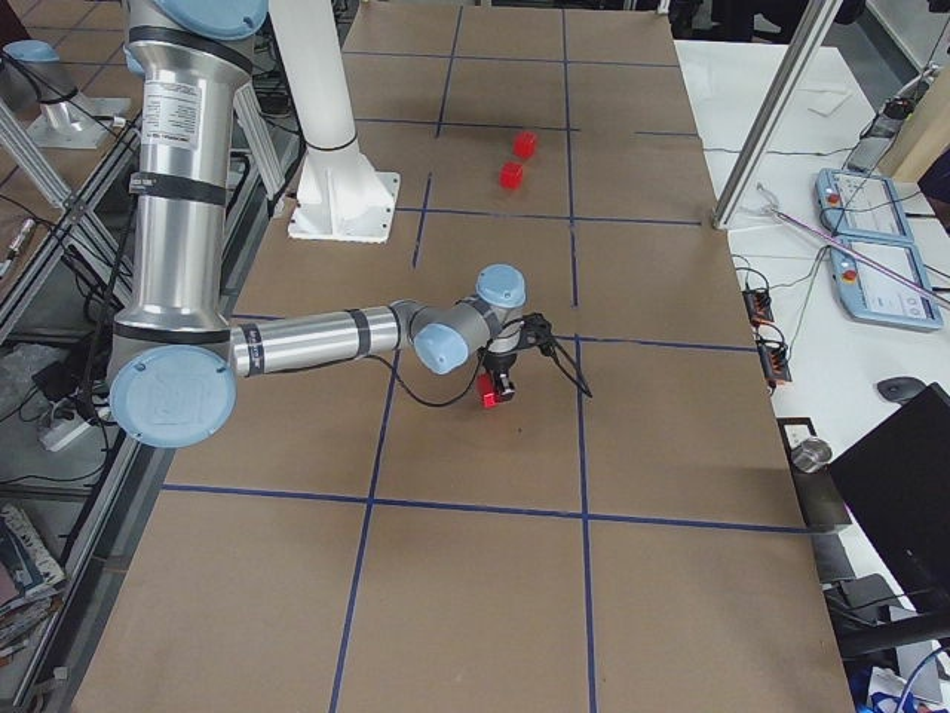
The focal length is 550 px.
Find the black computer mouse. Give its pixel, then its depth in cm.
(900, 389), 125.9 cm
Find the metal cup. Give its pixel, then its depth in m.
(808, 456), 1.084 m
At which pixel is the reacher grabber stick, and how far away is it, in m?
(775, 208), 1.648 m
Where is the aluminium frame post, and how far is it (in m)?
(805, 39), 1.050 m
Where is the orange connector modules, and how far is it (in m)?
(772, 354), 1.289 m
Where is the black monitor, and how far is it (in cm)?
(895, 484), 85.9 cm
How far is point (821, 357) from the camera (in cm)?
133.7
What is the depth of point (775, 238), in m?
1.572
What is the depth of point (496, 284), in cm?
83.5
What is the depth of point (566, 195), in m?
1.517
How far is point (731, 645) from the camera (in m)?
0.889
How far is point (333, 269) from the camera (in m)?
1.356
